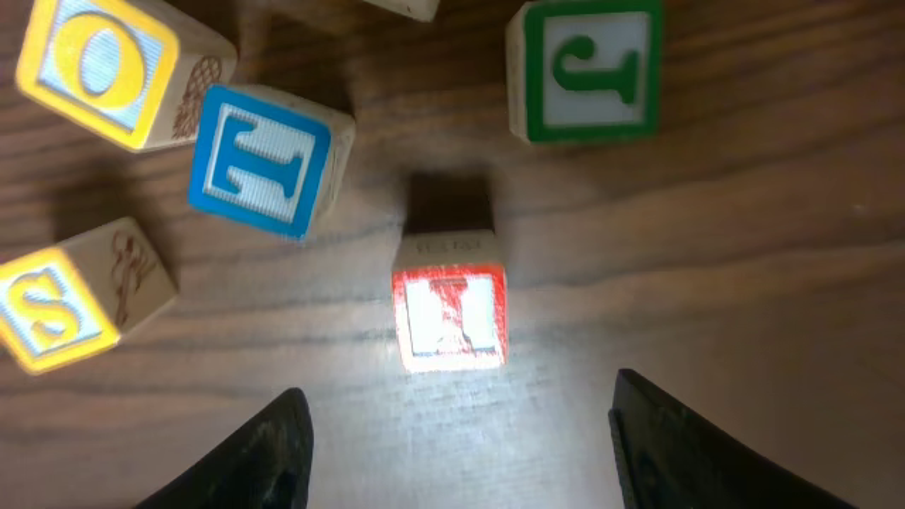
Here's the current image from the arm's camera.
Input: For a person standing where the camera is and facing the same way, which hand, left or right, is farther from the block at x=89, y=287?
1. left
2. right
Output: 2
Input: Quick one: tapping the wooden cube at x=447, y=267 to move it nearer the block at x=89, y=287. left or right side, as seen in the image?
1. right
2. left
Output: 1
